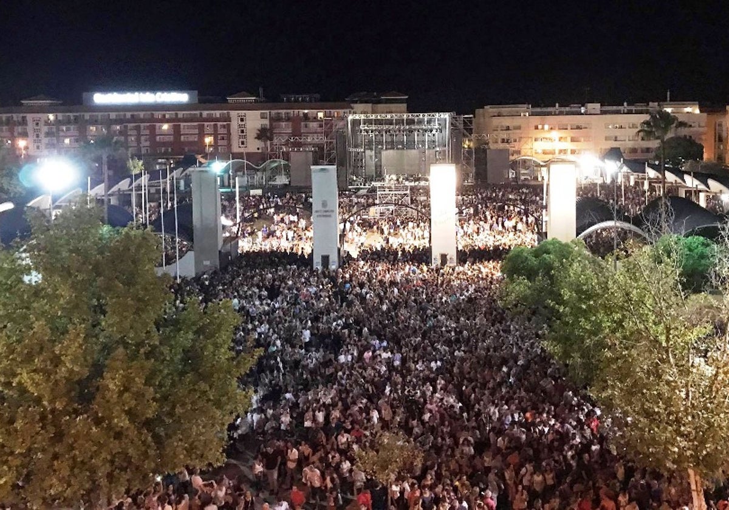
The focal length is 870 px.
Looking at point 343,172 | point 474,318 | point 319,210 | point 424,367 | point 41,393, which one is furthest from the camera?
point 343,172

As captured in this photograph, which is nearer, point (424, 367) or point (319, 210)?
point (424, 367)

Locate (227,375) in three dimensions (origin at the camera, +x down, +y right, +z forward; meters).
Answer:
(1.42, -1.61, 10.28)

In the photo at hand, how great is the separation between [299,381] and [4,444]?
25.9 ft

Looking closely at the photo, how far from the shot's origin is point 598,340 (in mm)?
13977

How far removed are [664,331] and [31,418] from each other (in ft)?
24.3

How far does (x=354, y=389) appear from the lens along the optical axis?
1498 centimetres

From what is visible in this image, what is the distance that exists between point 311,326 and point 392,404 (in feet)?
18.8

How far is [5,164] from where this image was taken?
58.2 meters

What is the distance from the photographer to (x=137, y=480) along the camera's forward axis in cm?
950

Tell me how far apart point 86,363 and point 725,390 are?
22.9 ft

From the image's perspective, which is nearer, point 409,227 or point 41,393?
point 41,393

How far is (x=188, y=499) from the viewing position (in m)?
10.6

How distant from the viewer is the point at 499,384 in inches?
607

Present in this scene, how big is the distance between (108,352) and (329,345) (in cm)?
938

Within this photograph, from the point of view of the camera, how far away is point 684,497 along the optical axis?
10.8 metres

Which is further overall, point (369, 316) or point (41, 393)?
point (369, 316)

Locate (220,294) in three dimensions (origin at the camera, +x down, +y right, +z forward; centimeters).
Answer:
(104, -378, 2286)

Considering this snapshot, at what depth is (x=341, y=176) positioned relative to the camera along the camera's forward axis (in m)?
59.0

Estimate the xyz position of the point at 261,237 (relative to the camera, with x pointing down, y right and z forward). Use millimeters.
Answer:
(-752, -4474, 37906)

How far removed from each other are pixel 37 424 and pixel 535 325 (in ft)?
43.2

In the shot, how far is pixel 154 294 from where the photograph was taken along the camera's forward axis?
951 centimetres

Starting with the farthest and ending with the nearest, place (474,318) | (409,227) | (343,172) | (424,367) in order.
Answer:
(343,172) > (409,227) > (474,318) > (424,367)
